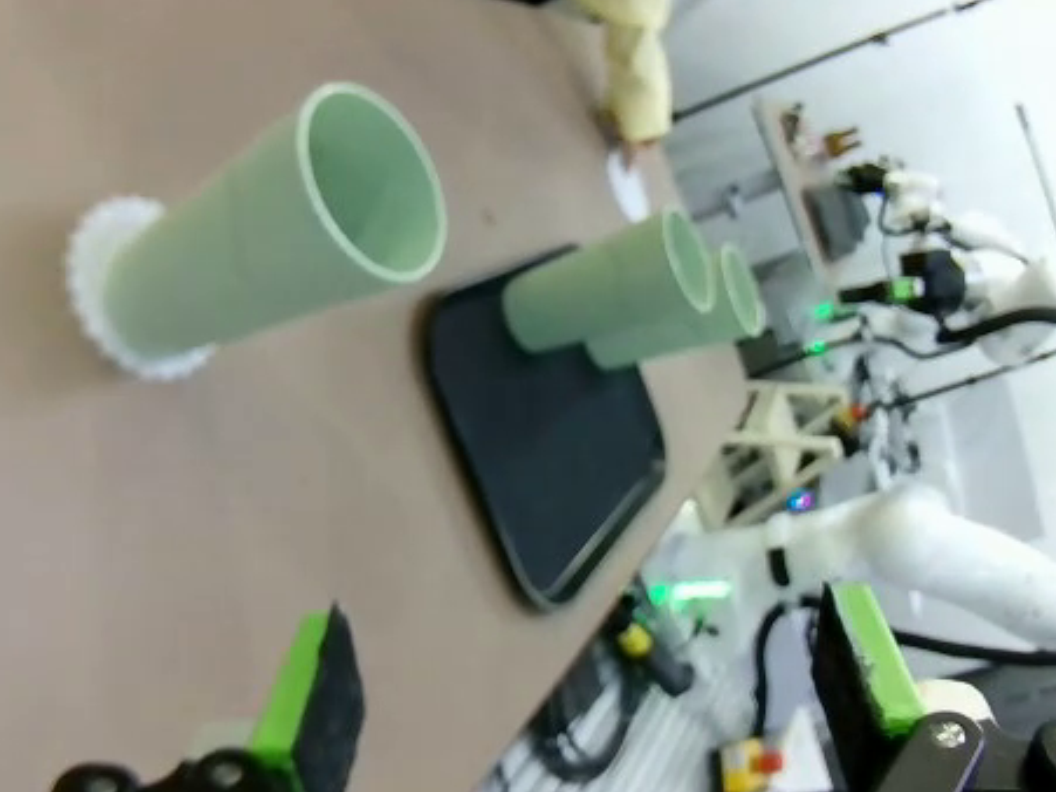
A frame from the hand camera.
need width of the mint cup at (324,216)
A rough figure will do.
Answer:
That'd be about 7 centimeters.
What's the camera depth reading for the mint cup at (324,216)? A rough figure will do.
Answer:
Estimated at 31 centimeters.
